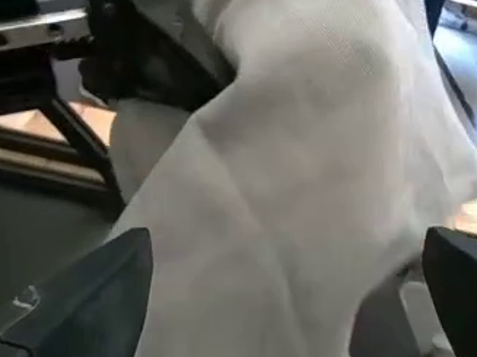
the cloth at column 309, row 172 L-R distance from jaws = 0.5 cm right
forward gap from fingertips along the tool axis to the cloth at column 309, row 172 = 3.2 cm
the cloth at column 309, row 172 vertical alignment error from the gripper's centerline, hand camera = 0.7 cm up
